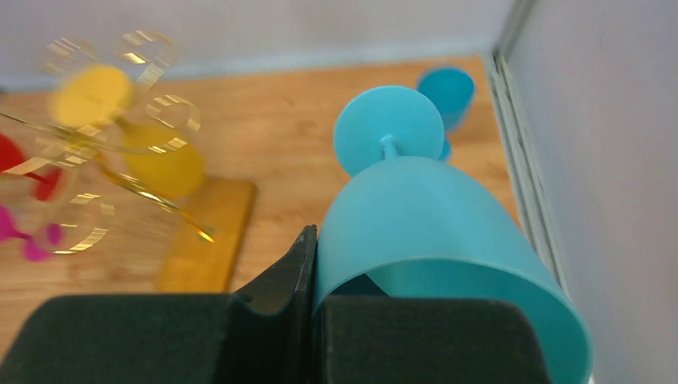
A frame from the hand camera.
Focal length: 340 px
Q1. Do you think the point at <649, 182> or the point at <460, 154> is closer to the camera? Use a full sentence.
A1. In the comparison between the point at <649, 182> and the point at <460, 154>, the closer to the camera is the point at <649, 182>.

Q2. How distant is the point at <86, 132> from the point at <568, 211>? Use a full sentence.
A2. The Euclidean distance from the point at <568, 211> to the point at <86, 132> measures 64.6 cm.

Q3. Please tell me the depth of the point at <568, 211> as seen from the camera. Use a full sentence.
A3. Measured from the camera, the point at <568, 211> is 54.5 cm away.

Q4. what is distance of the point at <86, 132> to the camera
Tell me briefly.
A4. The scene depth at the point at <86, 132> is 30.3 cm.

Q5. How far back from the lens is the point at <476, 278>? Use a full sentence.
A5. In camera coordinates, the point at <476, 278> has a depth of 13.2 cm.

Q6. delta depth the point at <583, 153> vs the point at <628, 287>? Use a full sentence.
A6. With the point at <628, 287> set to zero depth, the point at <583, 153> sits at 7.5 cm.

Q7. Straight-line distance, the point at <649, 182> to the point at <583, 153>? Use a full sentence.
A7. As the crow flies, the point at <649, 182> to the point at <583, 153> is 12.5 cm.

